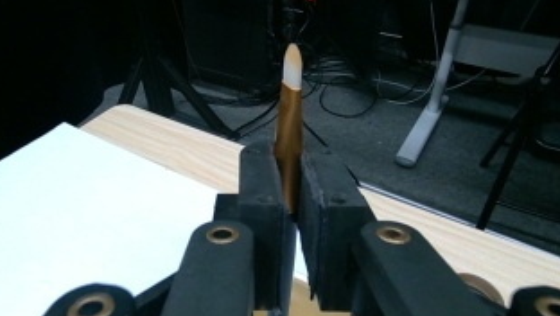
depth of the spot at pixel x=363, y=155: 1.48 m
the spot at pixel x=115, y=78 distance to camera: 1.52 m
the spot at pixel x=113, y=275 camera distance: 0.35 m
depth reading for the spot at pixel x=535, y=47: 1.33 m
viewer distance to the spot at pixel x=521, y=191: 1.34 m
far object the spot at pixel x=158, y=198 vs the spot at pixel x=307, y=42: the spot at pixel x=307, y=42
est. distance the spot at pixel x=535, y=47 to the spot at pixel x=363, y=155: 0.66 m
